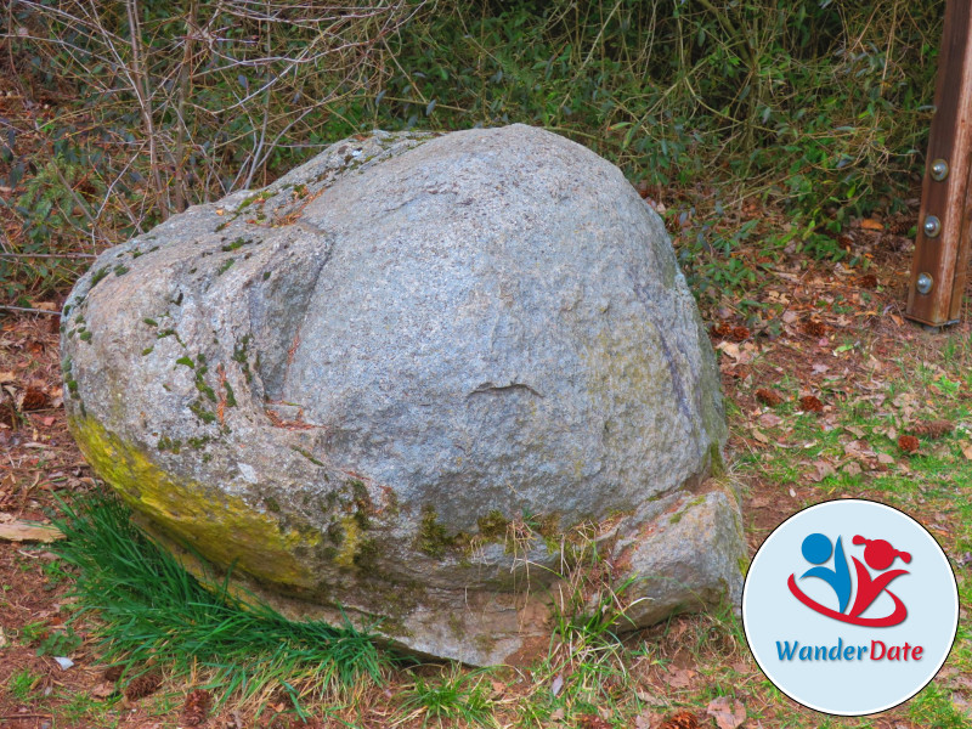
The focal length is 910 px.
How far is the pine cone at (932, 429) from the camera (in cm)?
418.4
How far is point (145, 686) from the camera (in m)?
2.85
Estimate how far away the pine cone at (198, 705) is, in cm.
274.8
